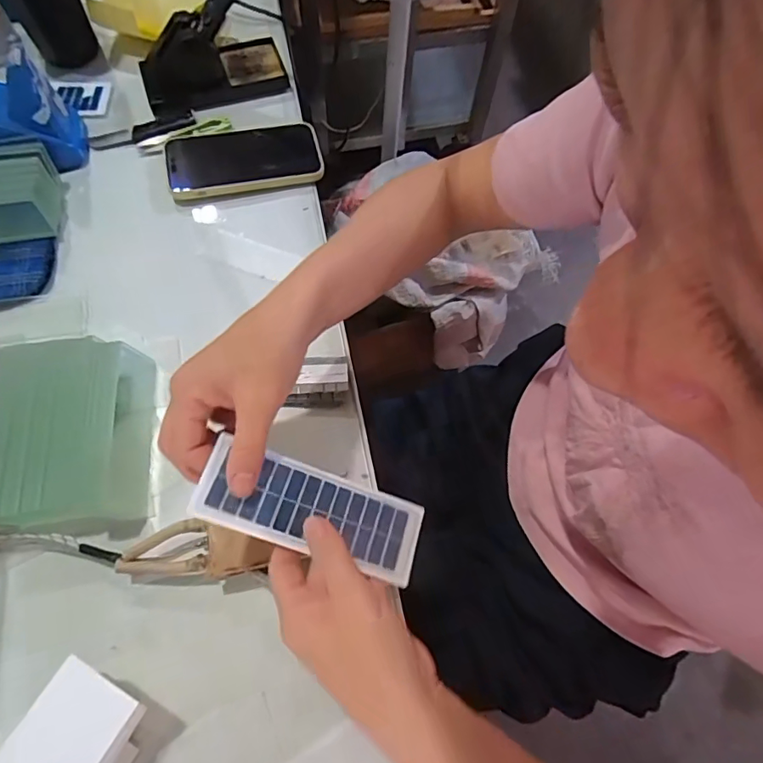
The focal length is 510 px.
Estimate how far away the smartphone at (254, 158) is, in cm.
54.5
